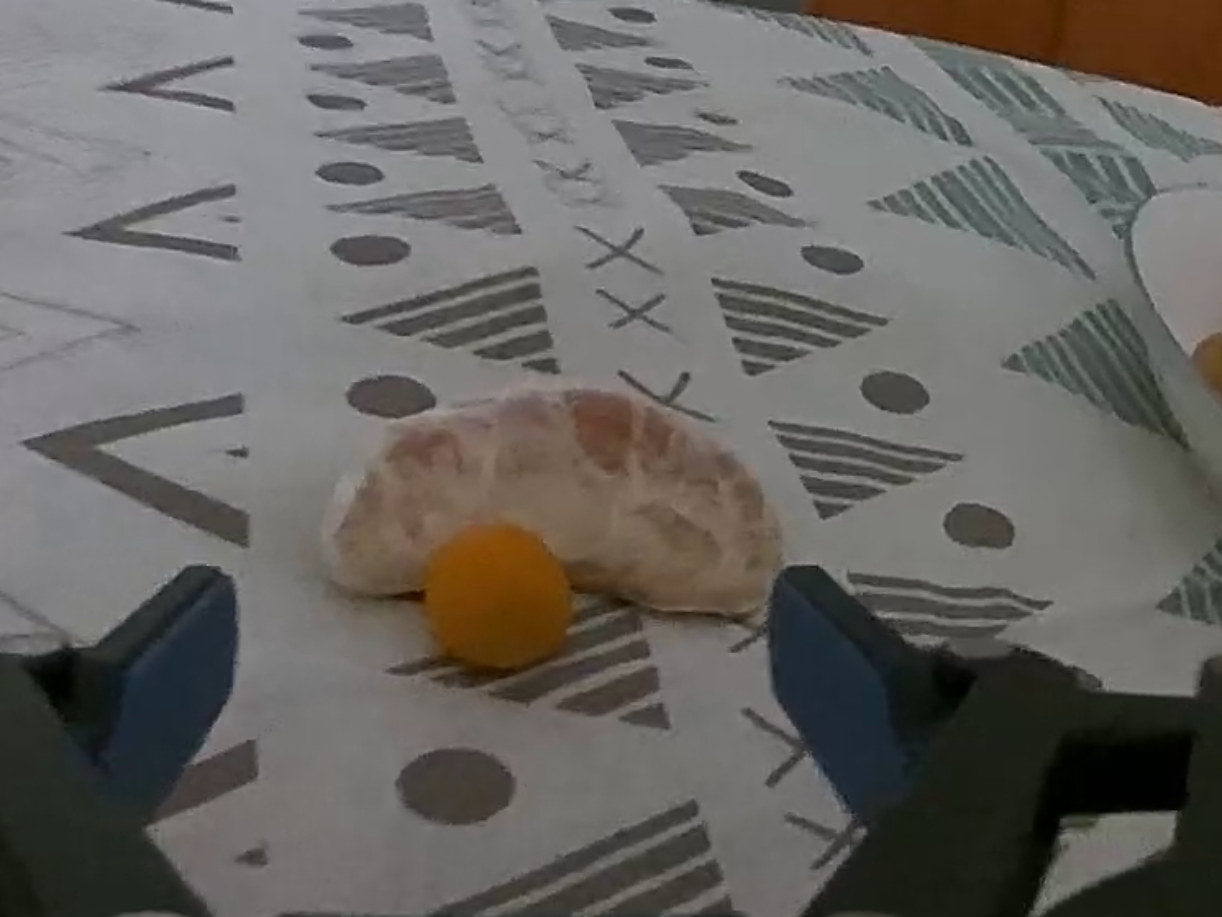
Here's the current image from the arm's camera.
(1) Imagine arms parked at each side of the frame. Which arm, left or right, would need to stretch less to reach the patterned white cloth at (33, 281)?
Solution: Left
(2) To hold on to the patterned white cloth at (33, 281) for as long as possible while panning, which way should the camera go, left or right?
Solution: Left
